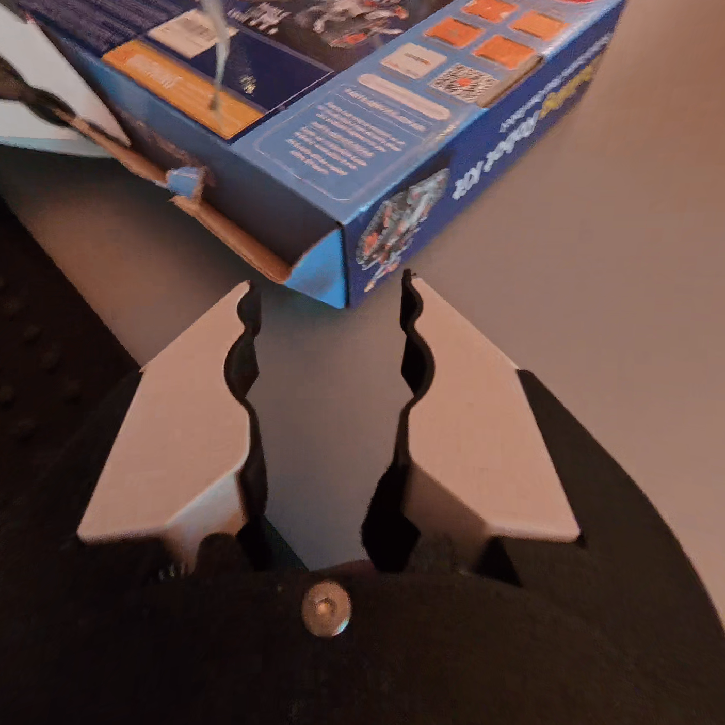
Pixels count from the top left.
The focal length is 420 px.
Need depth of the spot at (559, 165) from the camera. 241 millimetres
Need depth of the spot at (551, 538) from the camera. 67 millimetres
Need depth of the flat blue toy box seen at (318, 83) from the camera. 179 millimetres
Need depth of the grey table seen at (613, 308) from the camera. 206 millimetres
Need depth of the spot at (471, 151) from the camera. 186 millimetres
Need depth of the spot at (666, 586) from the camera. 62 millimetres
